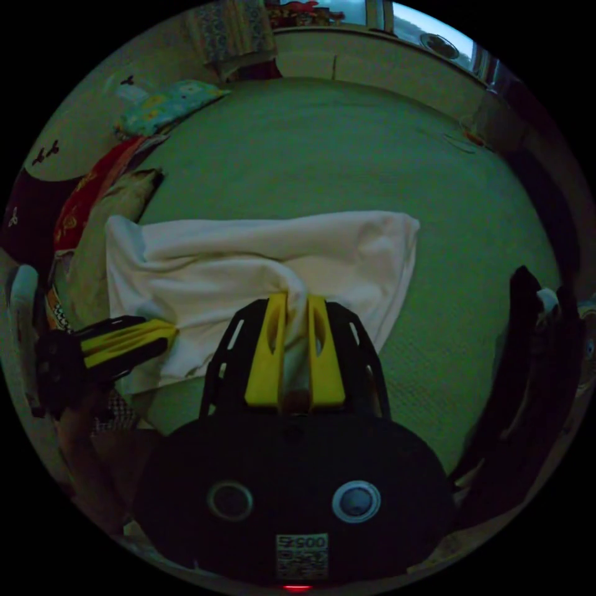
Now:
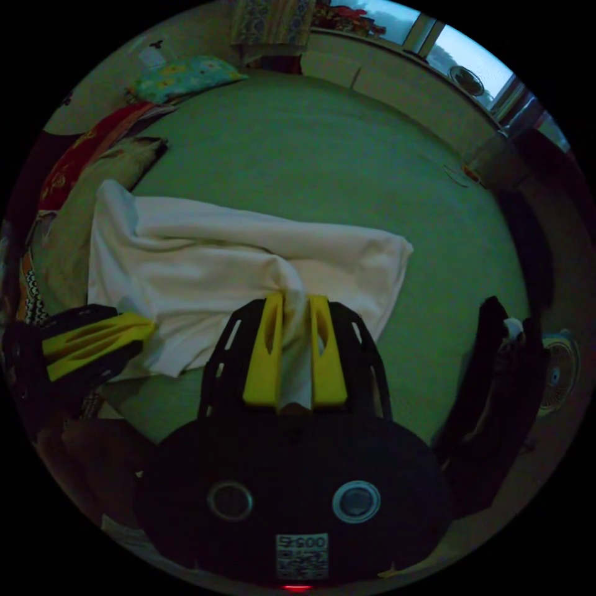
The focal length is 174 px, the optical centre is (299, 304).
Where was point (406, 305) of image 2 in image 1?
[420, 287]
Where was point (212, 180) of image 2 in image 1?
[205, 197]
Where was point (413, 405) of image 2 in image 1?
[439, 400]
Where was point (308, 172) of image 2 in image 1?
[295, 168]
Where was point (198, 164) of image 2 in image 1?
[192, 185]
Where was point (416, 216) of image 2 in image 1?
[419, 190]
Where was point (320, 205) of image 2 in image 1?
[310, 198]
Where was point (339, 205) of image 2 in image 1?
[331, 194]
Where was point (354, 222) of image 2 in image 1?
[349, 208]
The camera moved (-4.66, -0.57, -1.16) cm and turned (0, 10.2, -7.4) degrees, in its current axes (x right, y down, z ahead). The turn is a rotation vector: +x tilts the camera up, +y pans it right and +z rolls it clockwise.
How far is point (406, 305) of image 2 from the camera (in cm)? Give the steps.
Same point in image 1: (420, 287)
Lens distortion: too large to triangulate
Depth ≈ 28.7 cm
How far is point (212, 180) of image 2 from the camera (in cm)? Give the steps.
Same point in image 1: (205, 197)
Lens distortion: too large to triangulate
Depth ≈ 28.9 cm
